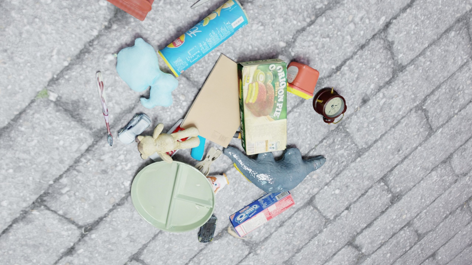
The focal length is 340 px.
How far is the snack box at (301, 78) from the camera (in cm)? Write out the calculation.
Edges: (305, 64), (296, 95)
Actual size ≈ 8.5 cm
Apparent size = √((305 − 296)² + (95 − 64)²) = 32 px
Distance from the camera = focal length × actual size / apparent size = 340 × 8.5 / 32 = 90.3 cm
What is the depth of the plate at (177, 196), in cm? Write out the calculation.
Edges: (130, 196), (214, 196)
Actual size ≈ 22.6 cm
Apparent size = 214 − 130 = 84 px
Distance from the camera = focal length × actual size / apparent size = 340 × 22.6 / 84 = 91.5 cm
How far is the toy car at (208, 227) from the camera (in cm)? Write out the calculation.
Edges: (212, 214), (205, 243)
Actual size ≈ 9.0 cm
Apparent size = √((212 − 205)² + (243 − 214)²) = 30 px
Distance from the camera = focal length × actual size / apparent size = 340 × 9.0 / 30 = 102.0 cm
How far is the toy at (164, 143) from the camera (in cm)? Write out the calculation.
Edges: (136, 138), (199, 143)
Actual size ≈ 15.6 cm
Apparent size = √((199 − 136)² + (143 − 138)²) = 63 px
Distance from the camera = focal length × actual size / apparent size = 340 × 15.6 / 63 = 84.2 cm
